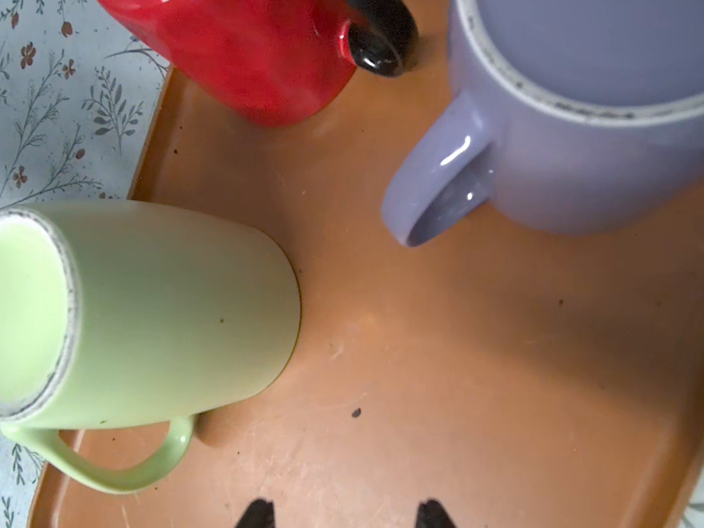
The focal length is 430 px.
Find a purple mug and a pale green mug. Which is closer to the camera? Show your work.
Purple mug: pixel (669, 36), depth ≈ 8.3 cm
Pale green mug: pixel (164, 314), depth ≈ 13.8 cm
Comparison: 8.3 < 13.8
Closer to the camera: purple mug
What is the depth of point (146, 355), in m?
0.135
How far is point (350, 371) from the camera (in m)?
0.192
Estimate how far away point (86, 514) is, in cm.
24.5
